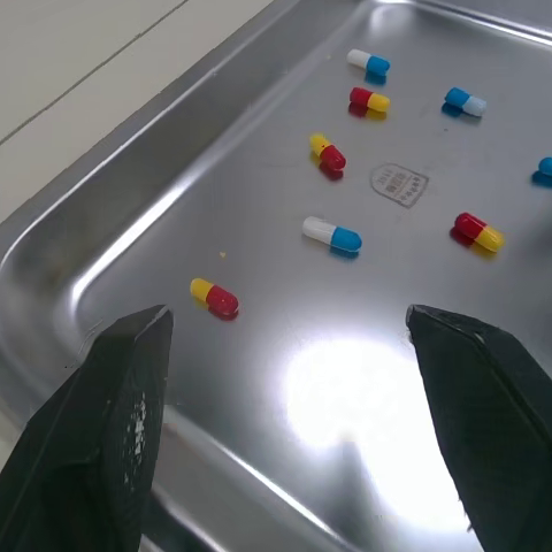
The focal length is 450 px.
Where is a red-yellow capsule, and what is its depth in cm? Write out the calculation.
Pixel: (214, 297)
Endpoints: (190, 284), (237, 313)
Size in the image = √((237 - 190)² + (313 - 284)²) = 55 px
Actual size ≈ 2.0 cm
Depth = focal length · actual size / size in the image = 450 · 2.0 / 55 = 16.4 cm
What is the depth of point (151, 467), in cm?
8.4
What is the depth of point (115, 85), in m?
0.237
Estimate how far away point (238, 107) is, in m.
0.210
